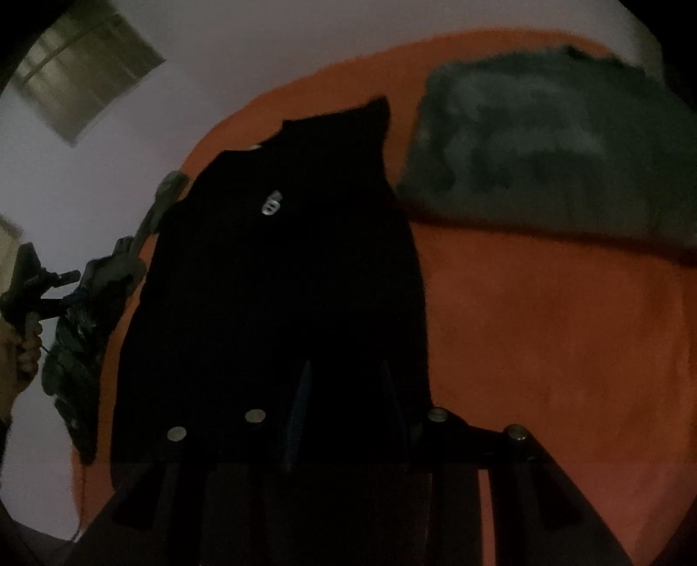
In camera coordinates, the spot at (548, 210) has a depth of 14.6 centimetres.
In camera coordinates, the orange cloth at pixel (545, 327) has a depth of 14.0 centimetres.
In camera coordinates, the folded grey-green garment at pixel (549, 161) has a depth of 13.7 centimetres.
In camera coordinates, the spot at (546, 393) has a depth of 12.5 centimetres.
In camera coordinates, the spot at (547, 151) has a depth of 13.7 centimetres.
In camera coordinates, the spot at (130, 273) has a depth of 44.2 centimetres.
